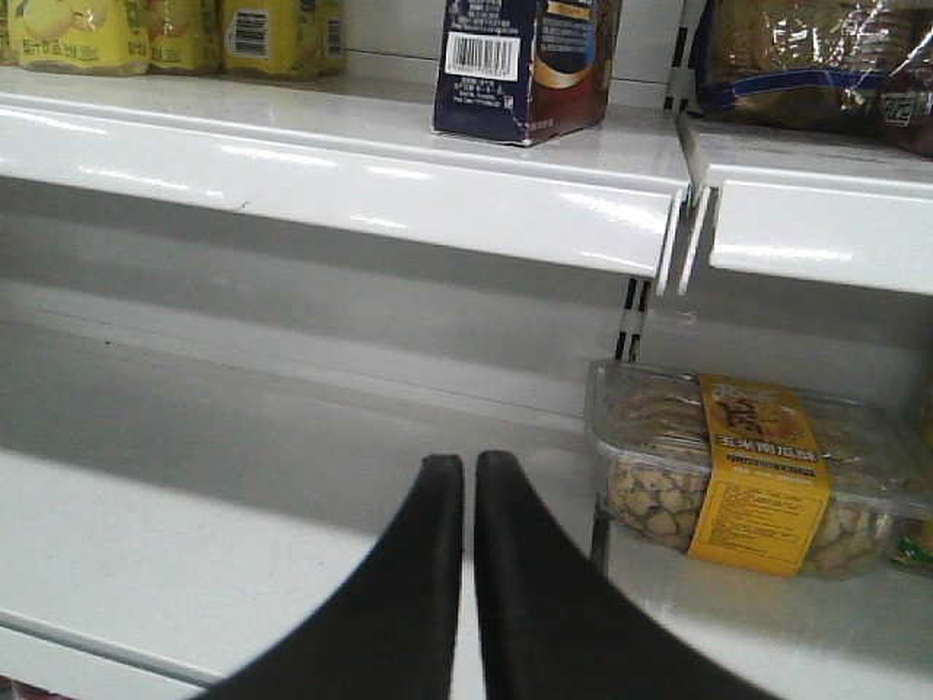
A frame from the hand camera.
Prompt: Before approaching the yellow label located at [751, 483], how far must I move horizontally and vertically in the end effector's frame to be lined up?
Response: It's 18.7 centimetres right and 19.0 centimetres down in the gripper's frame.

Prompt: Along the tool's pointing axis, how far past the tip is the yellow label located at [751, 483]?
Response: The yellow label located at [751, 483]: 29.5 centimetres.

